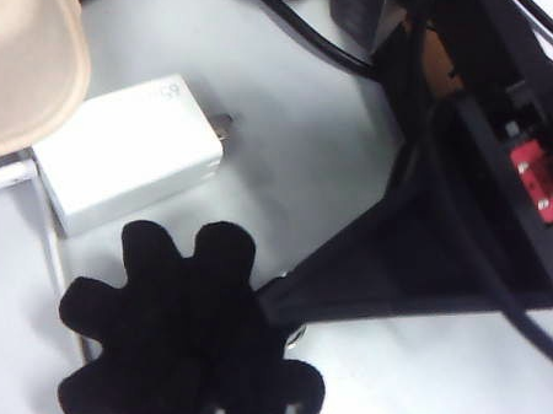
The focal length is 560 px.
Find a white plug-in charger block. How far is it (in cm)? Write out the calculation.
Pixel: (141, 141)
Opposite edges: (45, 184), (204, 115)
Apparent span = √((204 - 45)² + (184 - 115)²) = 173 px
Actual span ≈ 6.7 cm
Depth = focal length × actual span / apparent span = 560 × 6.7 / 173 = 21.7 cm
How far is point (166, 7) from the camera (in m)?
0.290
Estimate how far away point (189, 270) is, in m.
0.196
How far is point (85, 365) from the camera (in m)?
0.192
